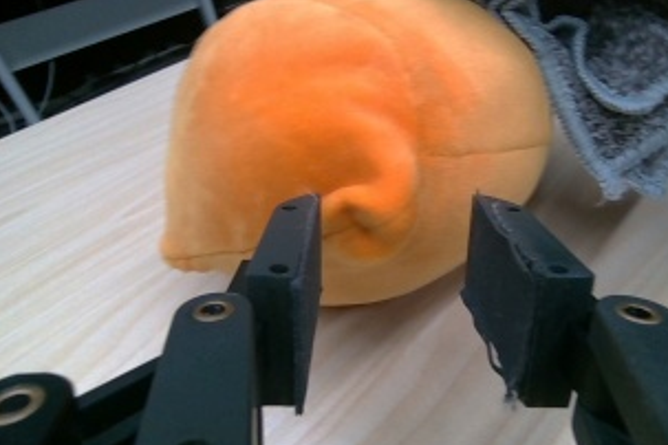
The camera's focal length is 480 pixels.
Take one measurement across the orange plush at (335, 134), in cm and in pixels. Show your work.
Actual span: about 11.7 cm
Edge pixels: (178, 96), (534, 182)
Span in pixels = sqrt((534 - 178)^2 + (182 - 96)^2) = 366 px
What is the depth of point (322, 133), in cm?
13.0
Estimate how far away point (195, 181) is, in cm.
14.7
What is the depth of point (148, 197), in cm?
25.9
